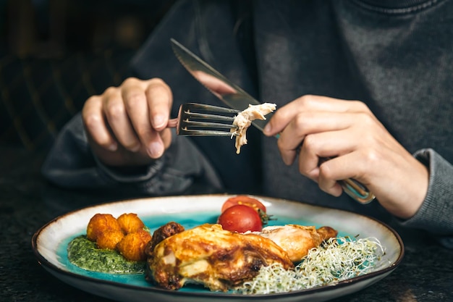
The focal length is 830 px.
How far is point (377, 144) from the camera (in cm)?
67.7
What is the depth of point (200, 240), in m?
0.530
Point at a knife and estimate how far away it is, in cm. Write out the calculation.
Location: (244, 102)
Edge pixels: (170, 40), (371, 200)
Size in pixels = √((371 - 170)² + (200 - 40)²) = 257 px
Physical size ≈ 22.8 cm
Distance from the camera = focal length × physical size / size in pixels = 830 × 22.8 / 257 = 73.6 cm
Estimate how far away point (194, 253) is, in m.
0.523
